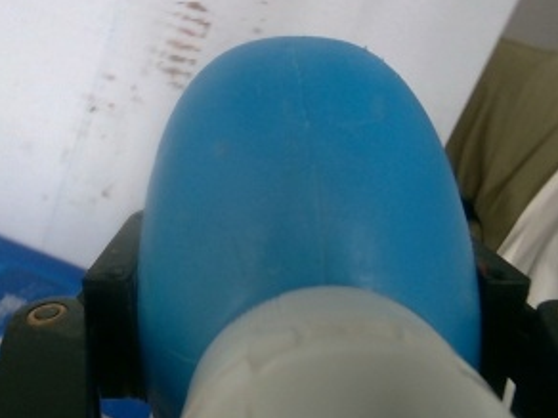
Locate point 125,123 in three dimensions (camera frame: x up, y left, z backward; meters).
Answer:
(0.076, 0.136, -0.356)

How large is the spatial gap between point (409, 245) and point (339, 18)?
31.9 cm

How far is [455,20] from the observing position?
0.346 meters

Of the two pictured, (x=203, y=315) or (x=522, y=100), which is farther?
(x=522, y=100)

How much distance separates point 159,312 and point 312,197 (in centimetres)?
3.3

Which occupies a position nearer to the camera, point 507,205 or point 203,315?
point 203,315

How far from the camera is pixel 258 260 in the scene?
0.068m

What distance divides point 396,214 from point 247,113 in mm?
33

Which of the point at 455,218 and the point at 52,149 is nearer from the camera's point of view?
the point at 455,218

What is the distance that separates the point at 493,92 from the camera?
1.521ft

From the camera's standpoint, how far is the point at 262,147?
7.4cm

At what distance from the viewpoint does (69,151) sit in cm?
35.9

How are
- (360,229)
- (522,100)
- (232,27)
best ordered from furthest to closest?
(522,100)
(232,27)
(360,229)

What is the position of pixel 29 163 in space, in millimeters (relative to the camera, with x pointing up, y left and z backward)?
(42, 228, -360)

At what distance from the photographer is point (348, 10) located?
1.125 feet

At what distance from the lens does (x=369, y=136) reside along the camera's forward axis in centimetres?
7.7

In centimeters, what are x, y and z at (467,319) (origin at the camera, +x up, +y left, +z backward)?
(-1.9, -3.3, -7.5)

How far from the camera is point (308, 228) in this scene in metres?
0.069

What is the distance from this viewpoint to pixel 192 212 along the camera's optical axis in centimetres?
7.3

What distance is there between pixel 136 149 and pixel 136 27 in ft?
0.339

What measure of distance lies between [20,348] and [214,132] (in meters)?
0.048

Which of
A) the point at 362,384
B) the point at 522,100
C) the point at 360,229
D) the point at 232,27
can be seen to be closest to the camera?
the point at 362,384

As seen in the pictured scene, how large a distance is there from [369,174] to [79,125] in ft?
1.144
